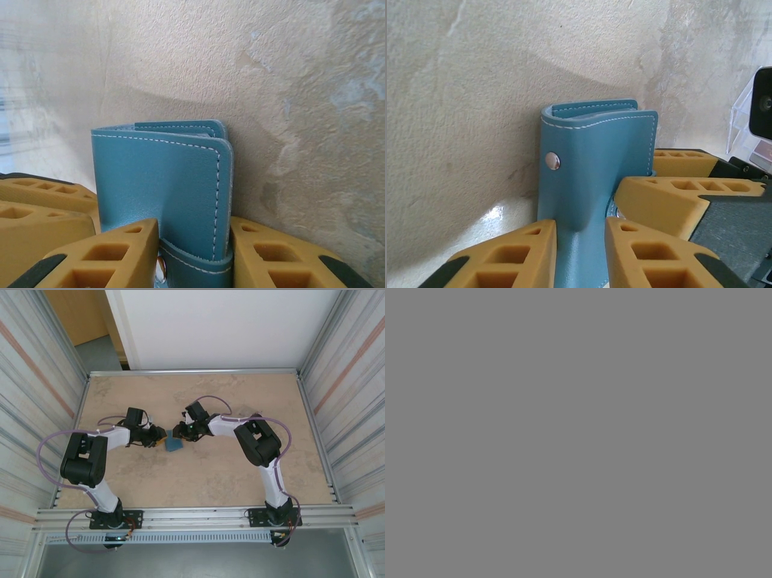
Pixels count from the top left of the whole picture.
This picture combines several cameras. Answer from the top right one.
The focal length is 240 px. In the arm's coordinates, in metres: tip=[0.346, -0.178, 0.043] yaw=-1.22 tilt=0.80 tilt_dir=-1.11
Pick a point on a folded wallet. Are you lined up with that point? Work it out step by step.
Folded wallet: pixel (594, 158)
Spot straight below the gripper: (577, 226)
Gap right in the image ~ 0.010 m
Gap up in the image ~ 0.027 m
Image right, in the arm's axes = (cos(yaw), sin(yaw)) = (cos(-1.22), sin(-1.22)) = (0.344, -0.939)
Image up, in the arm's axes = (-sin(yaw), cos(yaw)) = (0.939, 0.344)
Move = gap right * image right + gap up * image up = 0.010 * (0.344, -0.939) + 0.027 * (0.939, 0.344) = (0.029, 0.000) m
Goal = tip + move = (0.346, -0.178) + (0.029, 0.000) = (0.375, -0.178) m
Distance to move = sqrt(0.029**2 + 0.000**2) = 0.029 m
Lined up (within 0.02 m)? 0.029 >= 0.02, so no
